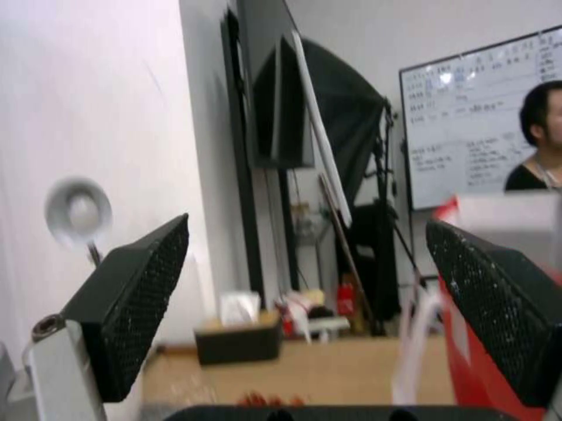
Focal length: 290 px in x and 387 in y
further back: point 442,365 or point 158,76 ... Point 158,76.
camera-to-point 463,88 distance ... 2.17 metres.
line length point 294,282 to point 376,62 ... 1.74 metres.
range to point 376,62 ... 2.47 metres.
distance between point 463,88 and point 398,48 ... 0.57 metres.
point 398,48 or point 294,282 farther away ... Point 398,48.
